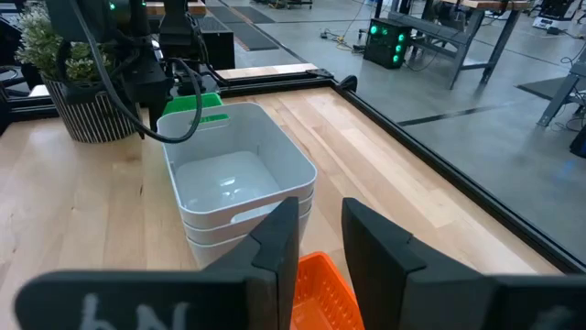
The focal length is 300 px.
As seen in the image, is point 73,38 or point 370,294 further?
point 73,38

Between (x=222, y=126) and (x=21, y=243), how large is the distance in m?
0.298

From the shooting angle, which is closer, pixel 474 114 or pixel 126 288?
pixel 126 288

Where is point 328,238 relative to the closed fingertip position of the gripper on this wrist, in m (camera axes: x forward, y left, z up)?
(0.298, -0.040, -0.086)

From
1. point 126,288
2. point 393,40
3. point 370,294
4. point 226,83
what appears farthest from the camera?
point 393,40

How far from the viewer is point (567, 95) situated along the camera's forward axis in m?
2.859

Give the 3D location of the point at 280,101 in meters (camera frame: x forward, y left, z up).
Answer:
(0.754, 0.029, 0.160)

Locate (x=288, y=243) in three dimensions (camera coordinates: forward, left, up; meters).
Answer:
(0.073, 0.001, -0.020)

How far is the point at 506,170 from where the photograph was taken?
230.6 cm

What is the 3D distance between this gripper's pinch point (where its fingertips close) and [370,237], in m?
0.035

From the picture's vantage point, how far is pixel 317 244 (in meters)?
0.397

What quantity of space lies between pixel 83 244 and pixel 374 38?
4476mm

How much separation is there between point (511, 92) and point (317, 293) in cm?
448.9

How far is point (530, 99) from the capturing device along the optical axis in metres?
3.548

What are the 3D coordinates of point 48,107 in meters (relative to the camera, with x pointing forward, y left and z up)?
(0.617, 0.517, 0.119)

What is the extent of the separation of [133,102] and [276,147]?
0.198 meters

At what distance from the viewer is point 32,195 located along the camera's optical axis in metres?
0.431

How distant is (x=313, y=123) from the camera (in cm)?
67.1

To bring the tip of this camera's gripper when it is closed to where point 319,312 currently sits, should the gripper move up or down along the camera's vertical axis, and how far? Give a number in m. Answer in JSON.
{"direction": "down", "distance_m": 0.140}

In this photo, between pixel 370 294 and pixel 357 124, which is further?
pixel 357 124

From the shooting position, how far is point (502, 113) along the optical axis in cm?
315.3

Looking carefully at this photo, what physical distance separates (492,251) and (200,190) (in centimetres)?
43.2

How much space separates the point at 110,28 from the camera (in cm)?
31.8

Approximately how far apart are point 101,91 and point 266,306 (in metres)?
0.448

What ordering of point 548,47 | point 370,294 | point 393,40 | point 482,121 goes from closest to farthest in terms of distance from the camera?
point 370,294 → point 482,121 → point 393,40 → point 548,47

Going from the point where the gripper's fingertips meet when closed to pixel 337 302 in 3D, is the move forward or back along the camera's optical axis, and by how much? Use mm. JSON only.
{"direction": "forward", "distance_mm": 177}

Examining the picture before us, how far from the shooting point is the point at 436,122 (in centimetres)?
287.4
